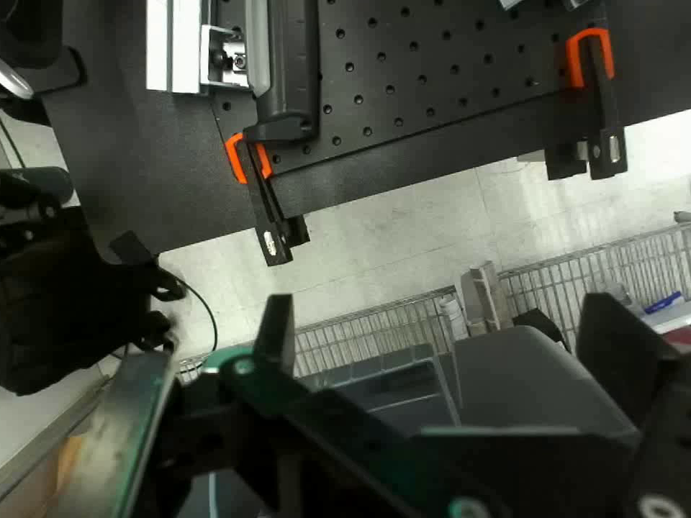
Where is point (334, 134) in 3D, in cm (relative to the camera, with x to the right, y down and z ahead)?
(-0.9, -9.5, 40.4)

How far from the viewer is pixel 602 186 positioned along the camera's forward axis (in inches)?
42.20

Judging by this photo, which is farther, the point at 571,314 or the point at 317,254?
the point at 317,254

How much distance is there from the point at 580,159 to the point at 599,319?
295 millimetres

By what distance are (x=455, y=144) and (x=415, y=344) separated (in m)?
0.845

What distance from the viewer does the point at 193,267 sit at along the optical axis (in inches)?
48.09

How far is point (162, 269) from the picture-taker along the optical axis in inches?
47.74

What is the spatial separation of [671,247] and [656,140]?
21.5cm

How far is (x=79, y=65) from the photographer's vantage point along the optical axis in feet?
1.410

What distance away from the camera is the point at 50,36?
373 millimetres

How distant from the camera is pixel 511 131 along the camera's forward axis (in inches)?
15.36

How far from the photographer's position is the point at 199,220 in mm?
451

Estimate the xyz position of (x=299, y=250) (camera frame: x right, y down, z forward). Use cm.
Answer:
(-10.3, -1.9, 119.0)

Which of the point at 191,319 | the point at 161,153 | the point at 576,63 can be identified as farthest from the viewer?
the point at 191,319

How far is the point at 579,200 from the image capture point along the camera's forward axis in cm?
108.3

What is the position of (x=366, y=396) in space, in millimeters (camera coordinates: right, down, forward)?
(12, 75, 288)

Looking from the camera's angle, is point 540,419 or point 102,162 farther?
point 102,162

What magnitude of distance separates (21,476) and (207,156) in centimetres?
81.1

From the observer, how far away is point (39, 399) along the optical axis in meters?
1.068

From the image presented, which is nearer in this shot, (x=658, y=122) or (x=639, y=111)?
(x=639, y=111)

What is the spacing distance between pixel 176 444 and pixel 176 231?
37.8cm

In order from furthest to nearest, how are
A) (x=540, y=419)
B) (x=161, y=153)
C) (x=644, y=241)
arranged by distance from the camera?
(x=644, y=241)
(x=161, y=153)
(x=540, y=419)
